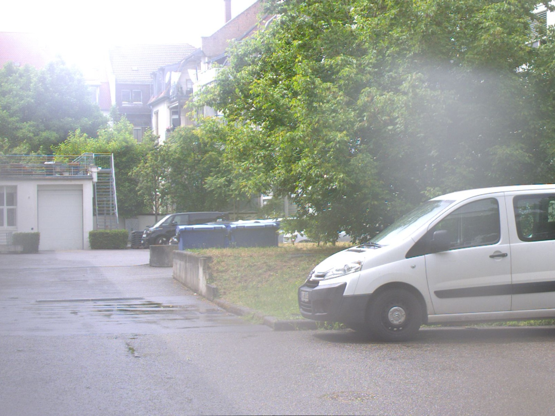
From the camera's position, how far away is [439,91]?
2156 cm

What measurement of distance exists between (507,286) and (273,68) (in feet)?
44.1

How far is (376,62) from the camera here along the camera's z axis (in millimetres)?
26000

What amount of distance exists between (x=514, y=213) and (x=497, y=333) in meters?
1.57

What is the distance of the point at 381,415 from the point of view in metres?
8.42

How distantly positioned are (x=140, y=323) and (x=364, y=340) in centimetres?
395

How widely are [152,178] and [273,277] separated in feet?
164

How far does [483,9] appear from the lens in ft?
75.2

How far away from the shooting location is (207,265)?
2471cm

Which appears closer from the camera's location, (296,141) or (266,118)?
(296,141)

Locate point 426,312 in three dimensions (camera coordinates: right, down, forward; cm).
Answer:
(181, 126, 1442)

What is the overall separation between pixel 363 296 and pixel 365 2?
14709 millimetres

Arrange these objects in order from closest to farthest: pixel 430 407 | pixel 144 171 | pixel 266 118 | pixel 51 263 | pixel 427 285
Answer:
pixel 430 407, pixel 427 285, pixel 266 118, pixel 51 263, pixel 144 171

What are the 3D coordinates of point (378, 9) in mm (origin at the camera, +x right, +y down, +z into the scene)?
(2270, -4427, 26634)

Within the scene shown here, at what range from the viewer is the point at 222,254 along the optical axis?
24508 millimetres

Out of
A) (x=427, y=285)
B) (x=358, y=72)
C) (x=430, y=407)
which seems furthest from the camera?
(x=358, y=72)

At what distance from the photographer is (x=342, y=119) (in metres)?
22.4

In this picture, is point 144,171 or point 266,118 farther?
point 144,171

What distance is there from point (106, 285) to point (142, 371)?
15273mm

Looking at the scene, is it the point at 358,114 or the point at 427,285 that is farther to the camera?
the point at 358,114

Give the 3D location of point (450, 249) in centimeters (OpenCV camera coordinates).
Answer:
(210, 49, 1442)

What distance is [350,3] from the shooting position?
27794mm

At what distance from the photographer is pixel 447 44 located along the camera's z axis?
22.0 metres
